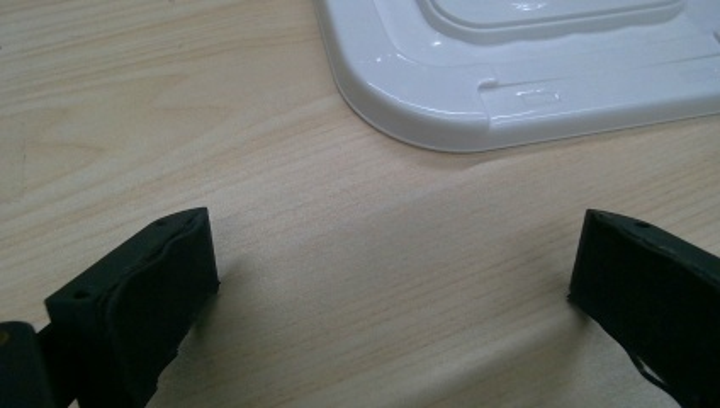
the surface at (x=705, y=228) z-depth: 107 millimeters.
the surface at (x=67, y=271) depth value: 102 millimeters.
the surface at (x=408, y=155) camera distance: 117 millimeters.
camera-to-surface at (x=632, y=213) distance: 109 millimeters.
